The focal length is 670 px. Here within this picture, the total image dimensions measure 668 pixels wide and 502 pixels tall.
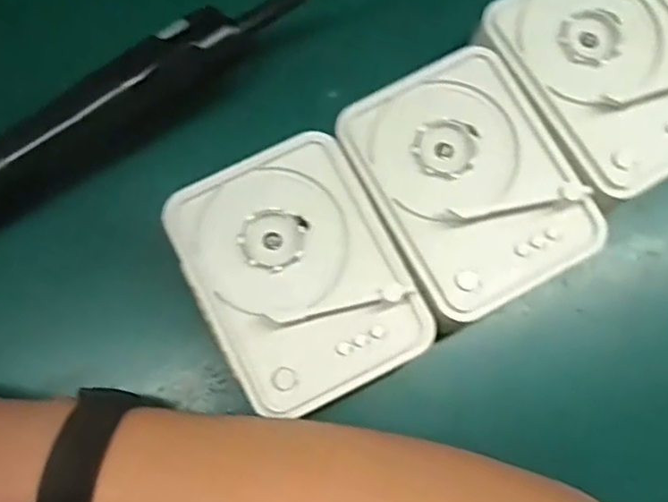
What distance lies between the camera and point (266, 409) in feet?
1.02

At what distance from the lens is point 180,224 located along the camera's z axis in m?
0.33

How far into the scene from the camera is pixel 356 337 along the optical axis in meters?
0.33

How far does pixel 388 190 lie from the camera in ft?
1.13

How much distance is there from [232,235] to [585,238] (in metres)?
0.18

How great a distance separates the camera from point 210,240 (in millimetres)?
326

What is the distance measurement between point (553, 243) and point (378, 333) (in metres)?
0.10

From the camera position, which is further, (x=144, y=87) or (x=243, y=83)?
(x=243, y=83)

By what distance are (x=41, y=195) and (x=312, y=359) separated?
0.18 meters

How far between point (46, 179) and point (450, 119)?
21.6cm

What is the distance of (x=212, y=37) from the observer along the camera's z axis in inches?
13.77

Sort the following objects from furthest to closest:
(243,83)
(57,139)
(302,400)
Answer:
(243,83), (57,139), (302,400)

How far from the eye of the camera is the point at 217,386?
0.35 m

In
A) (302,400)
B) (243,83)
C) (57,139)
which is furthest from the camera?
(243,83)

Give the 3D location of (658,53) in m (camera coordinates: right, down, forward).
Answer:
(0.169, -0.103, 0.371)

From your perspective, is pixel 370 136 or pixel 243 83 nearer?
pixel 370 136

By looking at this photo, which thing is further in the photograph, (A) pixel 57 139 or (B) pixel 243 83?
(B) pixel 243 83

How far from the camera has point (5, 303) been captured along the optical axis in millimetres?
373

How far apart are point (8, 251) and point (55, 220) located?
0.03m

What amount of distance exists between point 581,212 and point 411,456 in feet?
0.48

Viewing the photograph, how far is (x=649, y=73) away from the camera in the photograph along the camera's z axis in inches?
14.52

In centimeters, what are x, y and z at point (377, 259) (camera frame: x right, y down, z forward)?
(2.1, 0.5, 33.6)

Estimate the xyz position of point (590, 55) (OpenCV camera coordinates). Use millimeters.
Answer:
(134, -102, 369)
